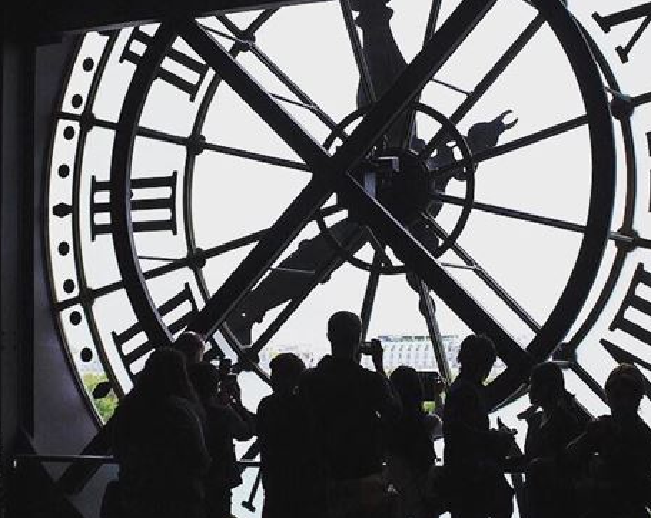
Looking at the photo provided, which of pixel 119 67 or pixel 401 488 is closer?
pixel 401 488

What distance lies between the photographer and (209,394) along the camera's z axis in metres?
4.83

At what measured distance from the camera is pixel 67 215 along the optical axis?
6361 mm

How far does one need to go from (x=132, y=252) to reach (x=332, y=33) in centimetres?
132

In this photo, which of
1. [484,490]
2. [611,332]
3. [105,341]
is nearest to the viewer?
[484,490]

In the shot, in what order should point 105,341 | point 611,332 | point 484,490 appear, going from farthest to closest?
point 105,341 > point 611,332 > point 484,490

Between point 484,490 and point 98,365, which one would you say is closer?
point 484,490

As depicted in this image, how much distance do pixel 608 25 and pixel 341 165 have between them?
1.18 meters

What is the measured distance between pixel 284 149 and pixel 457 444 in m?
1.96

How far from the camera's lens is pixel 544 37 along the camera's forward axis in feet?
17.7

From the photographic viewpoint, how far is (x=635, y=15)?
523 centimetres

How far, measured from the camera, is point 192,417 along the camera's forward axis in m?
4.40

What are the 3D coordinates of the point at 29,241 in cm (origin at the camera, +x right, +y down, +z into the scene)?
(-130, -8, 615)

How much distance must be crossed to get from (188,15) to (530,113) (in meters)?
1.47

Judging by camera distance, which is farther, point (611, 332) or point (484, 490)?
point (611, 332)

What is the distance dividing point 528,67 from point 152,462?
225 centimetres

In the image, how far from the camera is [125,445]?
4.44 m

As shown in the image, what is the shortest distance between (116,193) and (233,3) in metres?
1.10

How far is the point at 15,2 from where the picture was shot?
19.8 feet

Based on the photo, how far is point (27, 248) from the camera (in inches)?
242

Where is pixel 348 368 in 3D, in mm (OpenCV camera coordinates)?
(69, 326, 4099)

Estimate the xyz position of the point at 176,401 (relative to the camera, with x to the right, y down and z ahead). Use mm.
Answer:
(-470, 450, 4391)

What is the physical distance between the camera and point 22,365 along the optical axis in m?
6.06
